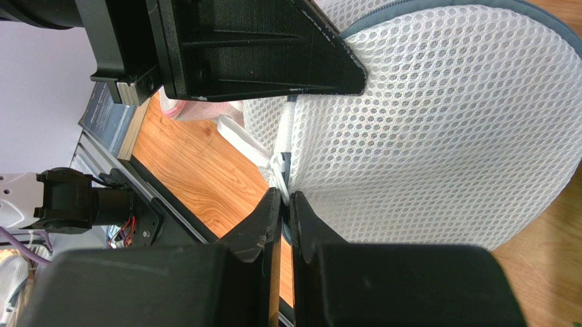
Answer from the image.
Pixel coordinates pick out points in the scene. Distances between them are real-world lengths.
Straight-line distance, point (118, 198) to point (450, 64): 507mm.
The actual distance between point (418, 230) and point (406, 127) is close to 71mm.
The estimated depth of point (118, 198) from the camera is 481mm.
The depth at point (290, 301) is 316mm.
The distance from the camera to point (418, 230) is 176mm.
